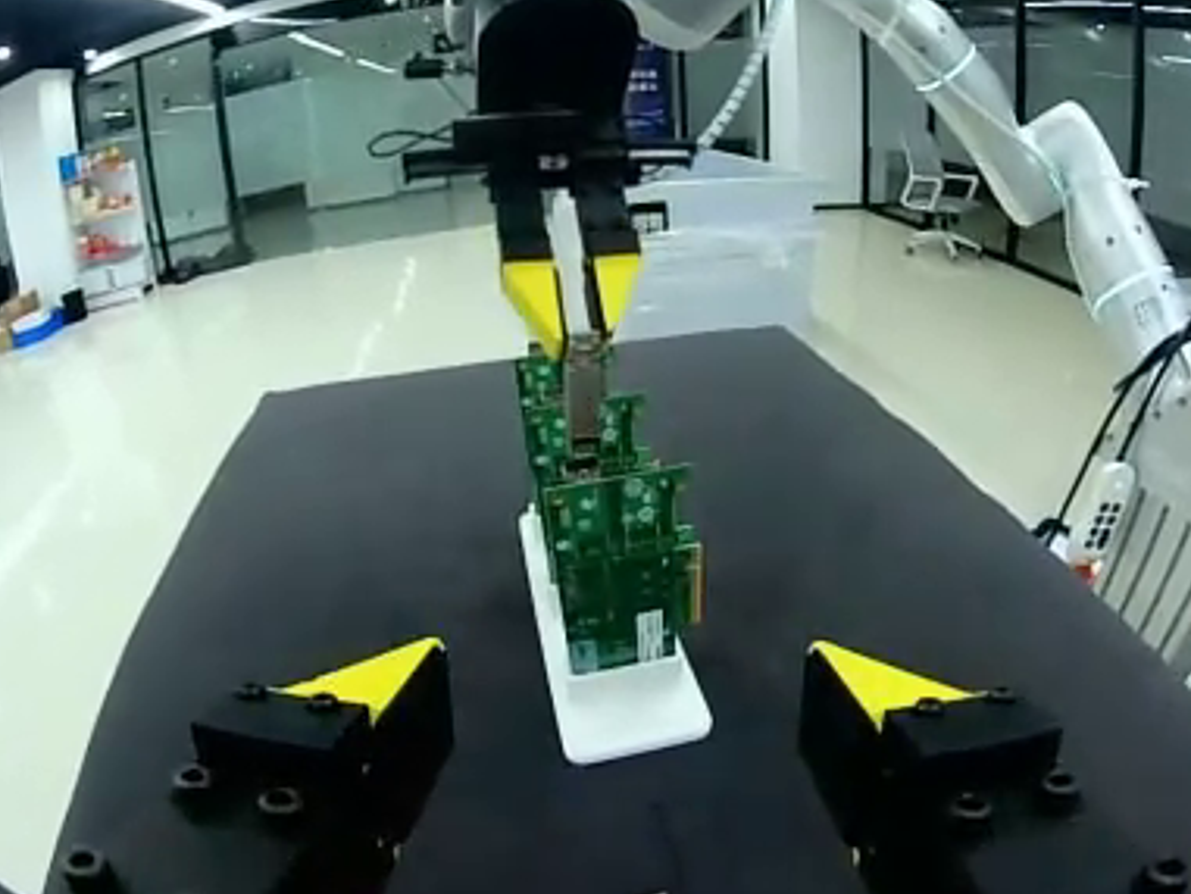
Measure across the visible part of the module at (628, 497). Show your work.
Real size ≈ 6.4 cm
Opposite edges: (538, 515), (682, 487)
Apparent size = sqrt((682 - 538)^2 + (515 - 487)^2) = 147 px
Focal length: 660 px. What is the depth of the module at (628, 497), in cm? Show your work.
Depth = focal length * real size / apparent size = 660 * 6.4 / 147 = 28.7 cm
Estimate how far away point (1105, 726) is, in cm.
27.9
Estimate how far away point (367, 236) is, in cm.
516.4
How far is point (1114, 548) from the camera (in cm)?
64.7
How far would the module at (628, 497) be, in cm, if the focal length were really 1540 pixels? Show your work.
Depth = focal length * real size / apparent size = 1540 * 6.4 / 147 = 67.0 cm
